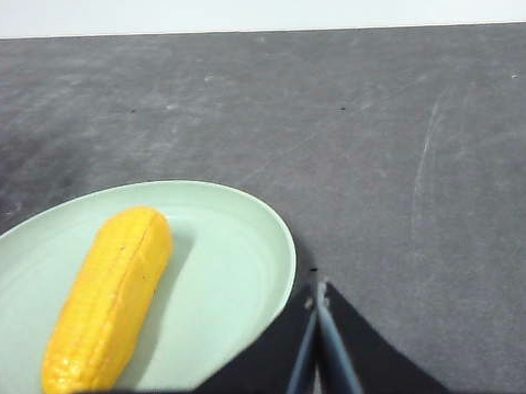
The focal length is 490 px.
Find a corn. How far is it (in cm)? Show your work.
Location: (91, 347)
Endpoints: (71, 290), (143, 321)
Size in pixels = √((143 - 71)² + (321 - 290)²) = 78 px
Actual size ≈ 3.9 cm
Depth = focal length × actual size / size in pixels = 490 × 3.9 / 78 = 24.5 cm
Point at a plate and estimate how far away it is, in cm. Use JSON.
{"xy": [225, 284], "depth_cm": 30.0}
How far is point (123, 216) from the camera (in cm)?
30.4
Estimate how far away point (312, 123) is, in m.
0.48
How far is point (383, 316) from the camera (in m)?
0.28
